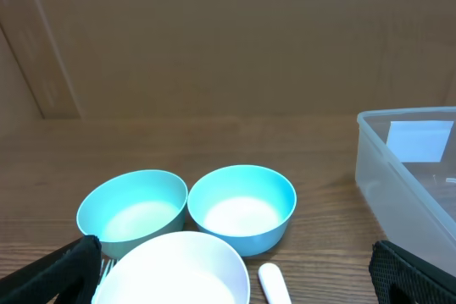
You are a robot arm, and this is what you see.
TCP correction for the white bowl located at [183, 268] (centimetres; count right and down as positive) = (-5.1, 14.3)
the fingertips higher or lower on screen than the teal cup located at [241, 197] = lower
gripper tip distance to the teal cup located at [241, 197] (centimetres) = 27.2
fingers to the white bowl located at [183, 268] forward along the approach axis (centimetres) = 11.6
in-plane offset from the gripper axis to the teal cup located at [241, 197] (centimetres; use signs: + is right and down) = (0.6, 14.3)
